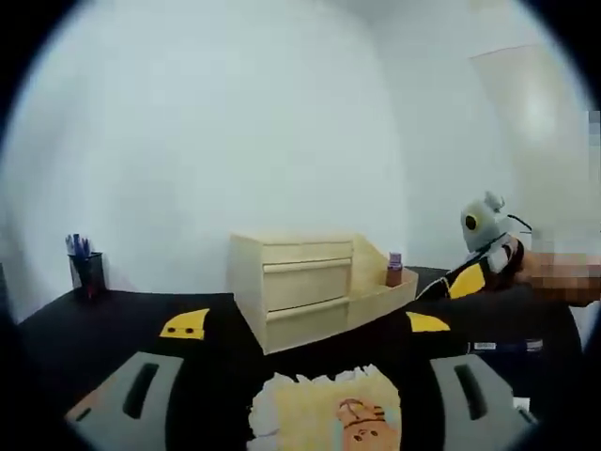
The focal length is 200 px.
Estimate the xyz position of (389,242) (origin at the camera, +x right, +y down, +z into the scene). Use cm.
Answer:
(34.1, 7.1, 74.5)

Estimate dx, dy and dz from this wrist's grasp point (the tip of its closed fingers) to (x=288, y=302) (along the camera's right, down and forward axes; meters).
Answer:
(-0.016, 0.043, 0.103)

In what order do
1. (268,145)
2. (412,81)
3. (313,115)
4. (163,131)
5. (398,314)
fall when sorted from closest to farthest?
1. (398,314)
2. (163,131)
3. (268,145)
4. (313,115)
5. (412,81)

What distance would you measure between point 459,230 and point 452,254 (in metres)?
0.097

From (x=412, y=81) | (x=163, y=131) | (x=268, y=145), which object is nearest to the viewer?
(x=163, y=131)

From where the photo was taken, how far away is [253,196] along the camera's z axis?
19.10 inches

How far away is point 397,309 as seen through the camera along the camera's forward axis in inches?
13.37

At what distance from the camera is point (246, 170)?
1.565 ft

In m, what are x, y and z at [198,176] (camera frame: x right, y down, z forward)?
(-0.252, -0.116, 0.417)

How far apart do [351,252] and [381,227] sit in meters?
0.504

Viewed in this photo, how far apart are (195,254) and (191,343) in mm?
405

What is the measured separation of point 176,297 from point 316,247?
1.184 ft

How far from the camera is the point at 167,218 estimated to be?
38.0cm

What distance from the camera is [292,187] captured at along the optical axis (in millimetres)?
540

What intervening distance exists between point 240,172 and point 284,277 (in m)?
0.341

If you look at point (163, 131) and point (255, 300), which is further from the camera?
point (163, 131)

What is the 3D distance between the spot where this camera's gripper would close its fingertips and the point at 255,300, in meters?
0.132

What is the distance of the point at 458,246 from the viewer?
0.595m

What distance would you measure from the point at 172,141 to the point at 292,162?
0.336 meters

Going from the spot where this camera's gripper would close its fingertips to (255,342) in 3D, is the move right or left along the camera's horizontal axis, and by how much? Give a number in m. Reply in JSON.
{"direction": "left", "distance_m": 0.065}

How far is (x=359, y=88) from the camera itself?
70.4 centimetres

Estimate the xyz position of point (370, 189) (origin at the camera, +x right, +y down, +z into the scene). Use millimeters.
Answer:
(243, -131, 696)

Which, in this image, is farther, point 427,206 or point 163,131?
point 427,206

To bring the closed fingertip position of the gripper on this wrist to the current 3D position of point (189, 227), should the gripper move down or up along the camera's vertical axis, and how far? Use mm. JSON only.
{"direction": "up", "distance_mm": 44}

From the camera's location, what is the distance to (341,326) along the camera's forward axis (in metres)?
0.269

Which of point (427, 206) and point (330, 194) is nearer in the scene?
point (330, 194)

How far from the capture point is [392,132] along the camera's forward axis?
2.599 feet
